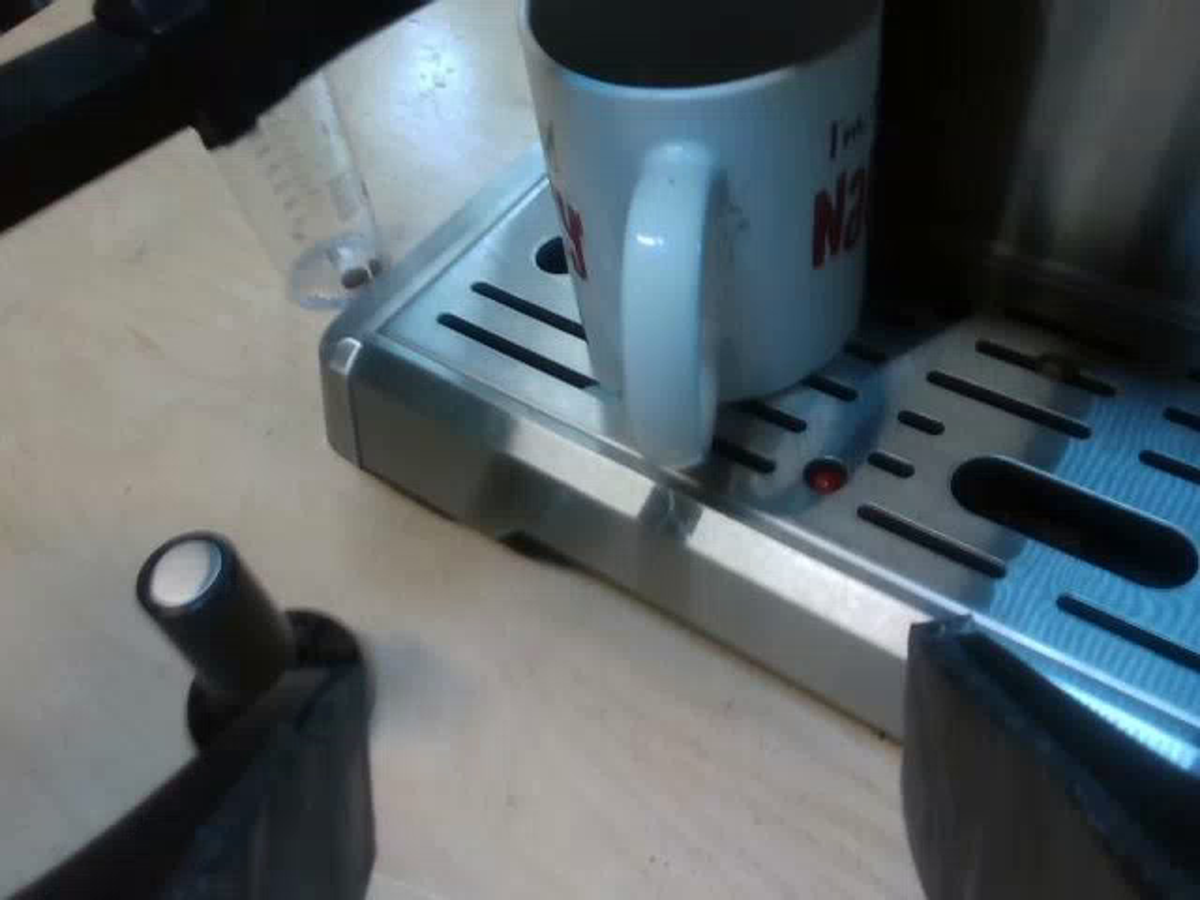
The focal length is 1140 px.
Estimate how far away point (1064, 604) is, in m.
0.259
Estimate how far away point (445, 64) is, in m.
0.528
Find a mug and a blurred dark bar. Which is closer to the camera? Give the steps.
Mug: at (767, 190), depth ≈ 25.1 cm
Blurred dark bar: at (169, 74), depth ≈ 18.5 cm
Compare the depths: 18.5 < 25.1
Answer: blurred dark bar
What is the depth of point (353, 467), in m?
0.382
